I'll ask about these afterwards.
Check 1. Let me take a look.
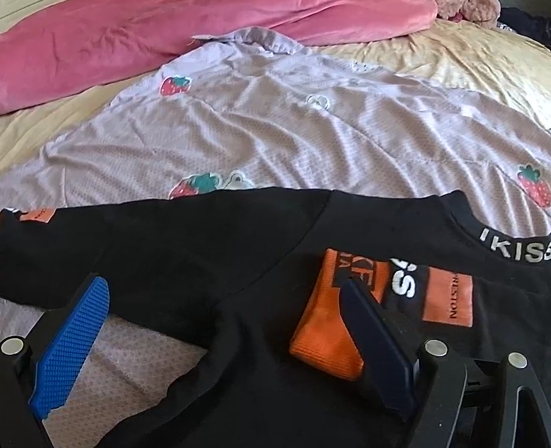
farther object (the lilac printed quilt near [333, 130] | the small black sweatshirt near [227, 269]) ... The lilac printed quilt
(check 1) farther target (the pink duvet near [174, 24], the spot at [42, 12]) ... The spot at [42, 12]
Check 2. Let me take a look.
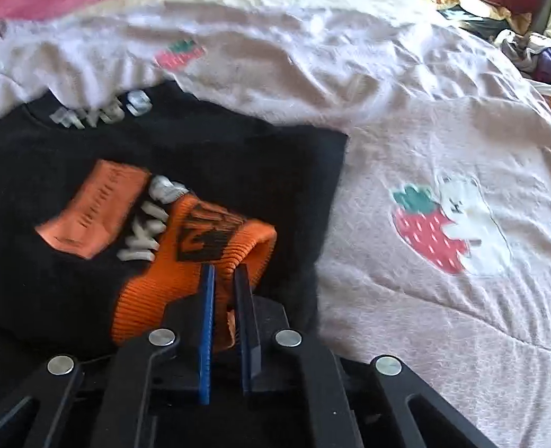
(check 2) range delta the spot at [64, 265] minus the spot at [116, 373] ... 82mm
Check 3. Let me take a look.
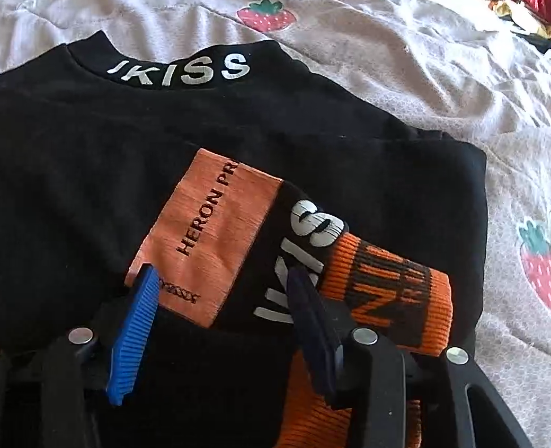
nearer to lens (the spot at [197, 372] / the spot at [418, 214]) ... The spot at [197, 372]
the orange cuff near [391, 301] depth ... 104mm
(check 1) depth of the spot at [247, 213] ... 275mm
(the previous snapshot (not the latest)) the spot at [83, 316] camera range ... 121mm
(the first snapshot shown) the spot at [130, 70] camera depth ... 616mm
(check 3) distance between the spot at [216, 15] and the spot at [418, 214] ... 238mm
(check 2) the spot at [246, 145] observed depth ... 207mm
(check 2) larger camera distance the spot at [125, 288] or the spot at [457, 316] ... The spot at [457, 316]
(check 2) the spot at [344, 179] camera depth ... 211mm
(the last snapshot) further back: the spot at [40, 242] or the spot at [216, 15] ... The spot at [216, 15]
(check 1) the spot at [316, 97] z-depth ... 412mm
